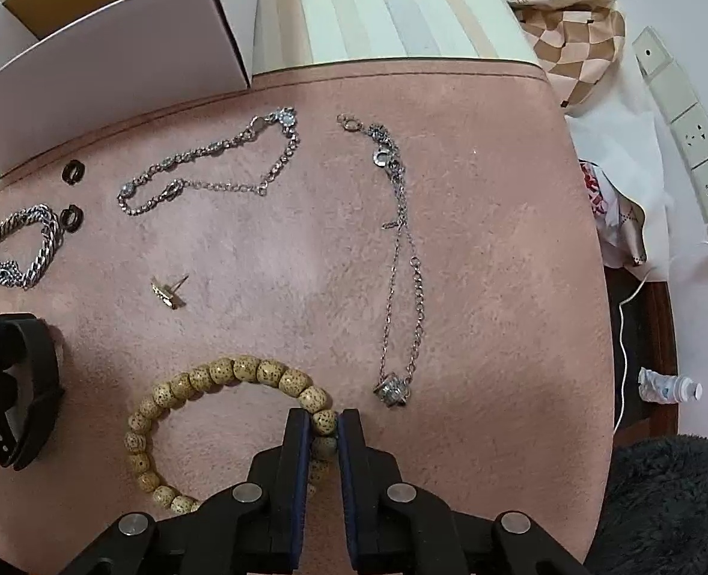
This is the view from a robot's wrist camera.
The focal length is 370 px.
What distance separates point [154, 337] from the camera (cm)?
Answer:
Estimated at 13.1 centimetres.
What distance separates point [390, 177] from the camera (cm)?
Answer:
Estimated at 14.4 centimetres.
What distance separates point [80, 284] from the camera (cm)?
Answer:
Estimated at 13.5 centimetres.
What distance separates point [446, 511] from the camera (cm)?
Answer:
Estimated at 6.4 centimetres.
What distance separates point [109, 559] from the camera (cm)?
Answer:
Estimated at 4.2 centimetres.
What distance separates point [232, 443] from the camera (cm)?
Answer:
Estimated at 12.3 centimetres.
